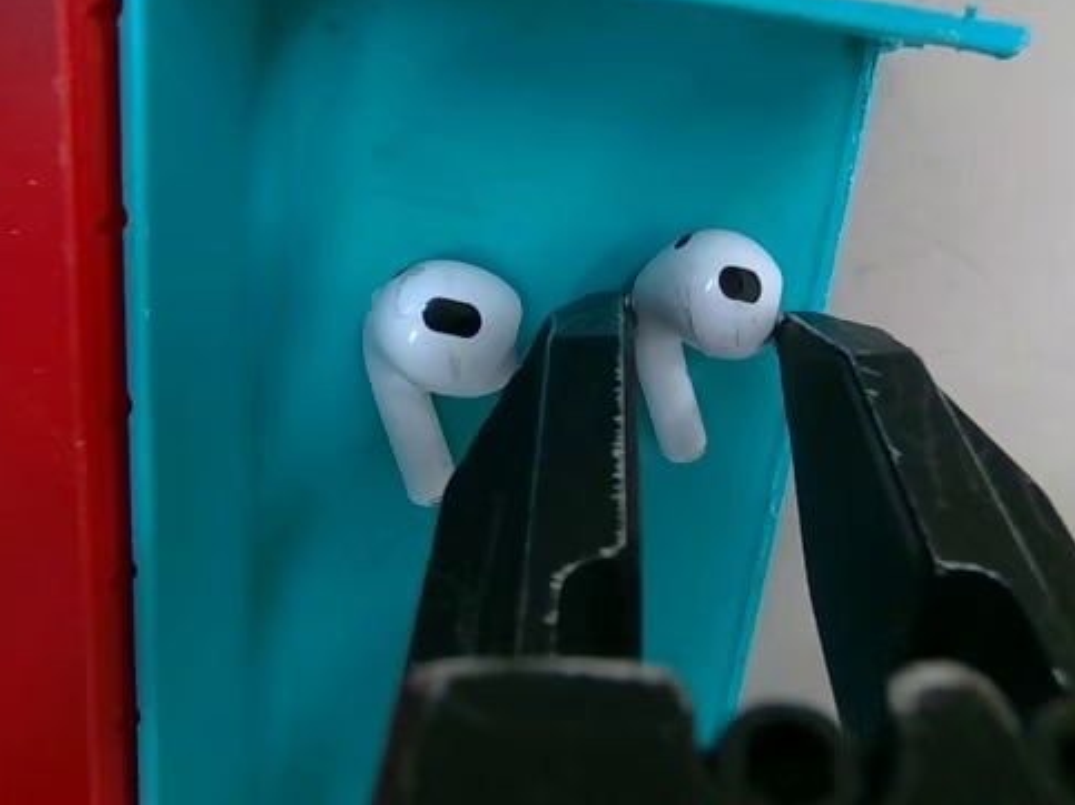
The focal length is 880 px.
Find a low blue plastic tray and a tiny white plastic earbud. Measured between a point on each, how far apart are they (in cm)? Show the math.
Low blue plastic tray: at (361, 96), depth ≈ 9.8 cm
Tiny white plastic earbud: at (708, 292), depth ≈ 9.5 cm
Offset in the image plane ≈ 4.4 cm
Depth offset = 9.8 − 9.5 = 0.3 cm
Distance = √(offset in the image plane² + depth offset²) = √(4.4² + 0.3²) = 4.4 cm
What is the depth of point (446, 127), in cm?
10.1
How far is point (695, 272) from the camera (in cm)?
9.6
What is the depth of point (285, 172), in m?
0.098
